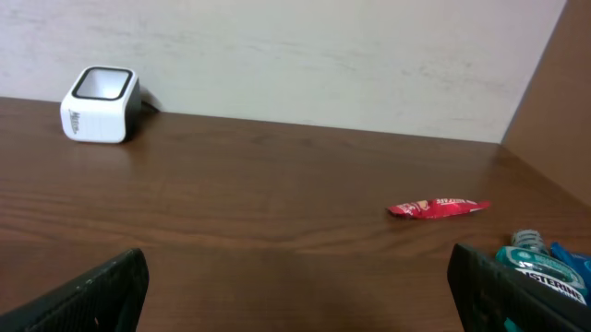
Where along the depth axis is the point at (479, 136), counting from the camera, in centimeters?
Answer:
64.7 centimeters.
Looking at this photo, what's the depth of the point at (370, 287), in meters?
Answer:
0.292 meters.
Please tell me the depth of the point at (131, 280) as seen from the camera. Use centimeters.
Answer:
8.7 centimeters.
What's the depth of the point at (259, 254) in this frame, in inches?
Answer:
12.3 inches.
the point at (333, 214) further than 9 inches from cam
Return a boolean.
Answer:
True
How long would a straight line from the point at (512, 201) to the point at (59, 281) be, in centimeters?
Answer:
58.5 centimeters.
